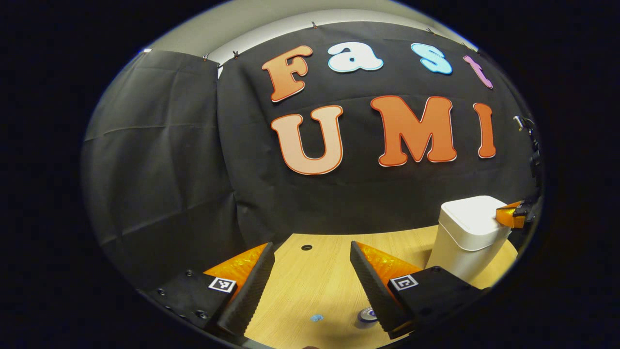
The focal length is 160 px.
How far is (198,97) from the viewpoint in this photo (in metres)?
0.46

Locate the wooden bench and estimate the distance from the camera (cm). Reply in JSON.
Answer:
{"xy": [310, 285], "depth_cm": 36.0}

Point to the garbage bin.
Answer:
(467, 237)

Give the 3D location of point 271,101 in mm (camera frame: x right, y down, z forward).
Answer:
(-156, -350, 545)

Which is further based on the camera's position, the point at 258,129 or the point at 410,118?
the point at 258,129

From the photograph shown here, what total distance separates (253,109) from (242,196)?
427 millimetres

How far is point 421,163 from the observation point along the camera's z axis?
43.8cm

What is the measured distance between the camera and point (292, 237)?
68.2 cm

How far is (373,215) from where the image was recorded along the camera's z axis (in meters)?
0.57

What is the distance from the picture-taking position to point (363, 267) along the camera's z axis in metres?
0.10

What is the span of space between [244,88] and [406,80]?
2.190 feet

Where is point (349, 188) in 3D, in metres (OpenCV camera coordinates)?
(0.146, 0.046, 0.554)

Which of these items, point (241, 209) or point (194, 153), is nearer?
point (194, 153)

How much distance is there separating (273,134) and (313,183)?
275mm

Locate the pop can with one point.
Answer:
(366, 316)

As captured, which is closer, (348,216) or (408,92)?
(408,92)

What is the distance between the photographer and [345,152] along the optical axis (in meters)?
0.51

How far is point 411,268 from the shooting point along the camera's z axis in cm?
7.4

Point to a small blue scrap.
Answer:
(316, 318)

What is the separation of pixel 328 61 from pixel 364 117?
0.30 metres

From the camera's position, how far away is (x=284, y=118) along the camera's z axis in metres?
0.54
